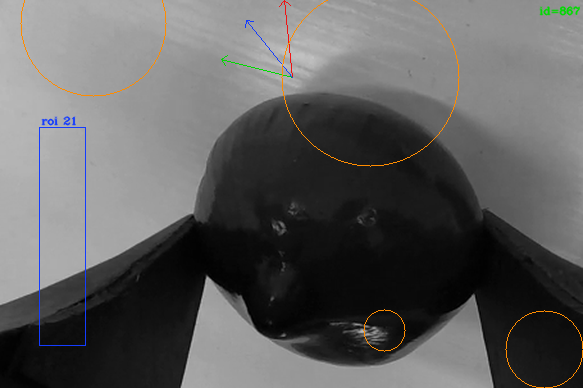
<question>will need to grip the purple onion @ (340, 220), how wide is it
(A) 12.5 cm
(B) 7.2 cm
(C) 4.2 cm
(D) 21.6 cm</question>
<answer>(B) 7.2 cm</answer>
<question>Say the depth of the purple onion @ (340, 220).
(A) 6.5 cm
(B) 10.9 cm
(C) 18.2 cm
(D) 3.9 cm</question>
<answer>(B) 10.9 cm</answer>
